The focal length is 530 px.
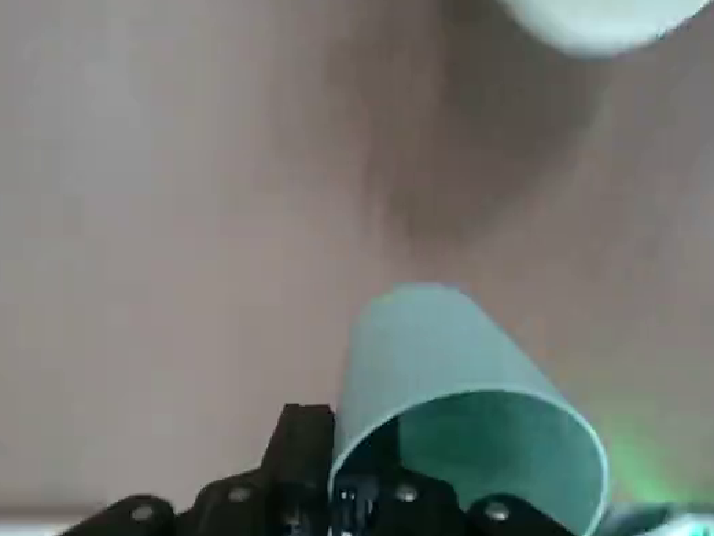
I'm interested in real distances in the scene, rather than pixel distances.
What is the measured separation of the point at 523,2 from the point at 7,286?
0.824ft

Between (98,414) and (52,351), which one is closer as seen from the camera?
(52,351)

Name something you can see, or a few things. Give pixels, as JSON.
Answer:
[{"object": "pale green cup", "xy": [460, 399]}]

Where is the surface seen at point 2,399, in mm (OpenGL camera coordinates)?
(-191, -71, -290)

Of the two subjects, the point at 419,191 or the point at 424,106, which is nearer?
the point at 424,106

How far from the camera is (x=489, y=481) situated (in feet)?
0.548

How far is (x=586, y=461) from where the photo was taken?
0.138 meters

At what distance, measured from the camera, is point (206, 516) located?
3.75 inches

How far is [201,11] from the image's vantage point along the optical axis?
200 mm

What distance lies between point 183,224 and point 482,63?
5.93 inches

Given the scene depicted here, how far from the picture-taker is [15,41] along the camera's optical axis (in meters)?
0.198

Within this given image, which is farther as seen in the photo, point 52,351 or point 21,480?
point 21,480

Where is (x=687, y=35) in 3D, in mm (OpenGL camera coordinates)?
(144, 102, -225)

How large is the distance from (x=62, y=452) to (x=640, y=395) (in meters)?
0.371

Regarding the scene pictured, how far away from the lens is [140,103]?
21.5cm

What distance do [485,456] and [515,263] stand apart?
0.431ft

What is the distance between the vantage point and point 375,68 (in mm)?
218

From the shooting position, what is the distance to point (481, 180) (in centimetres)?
25.2
